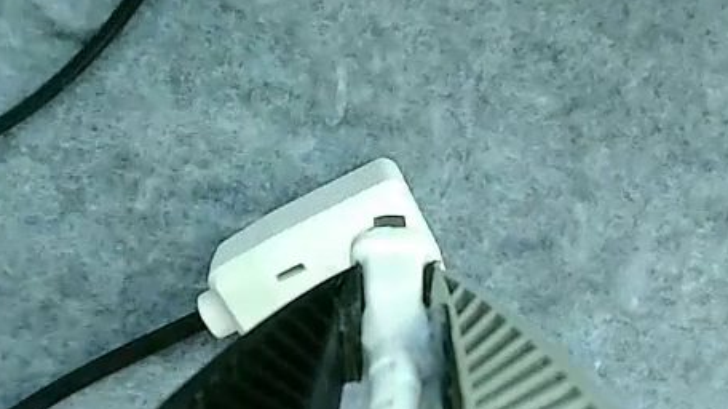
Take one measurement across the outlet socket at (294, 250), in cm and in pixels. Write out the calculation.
Real size ≈ 4.9 cm
Edge pixels: (208, 283), (416, 206)
Size in the image = √((416 - 208)² + (283 - 206)²) = 222 px
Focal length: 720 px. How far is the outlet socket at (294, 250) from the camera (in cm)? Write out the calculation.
Depth = focal length · real size / size in the image = 720 · 4.9 / 222 = 15.9 cm
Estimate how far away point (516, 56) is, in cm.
17.6
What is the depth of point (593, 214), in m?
0.191
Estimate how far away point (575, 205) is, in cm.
18.9
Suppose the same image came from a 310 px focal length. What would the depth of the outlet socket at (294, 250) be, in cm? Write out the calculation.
Depth = focal length · real size / size in the image = 310 · 4.9 / 222 = 6.8 cm
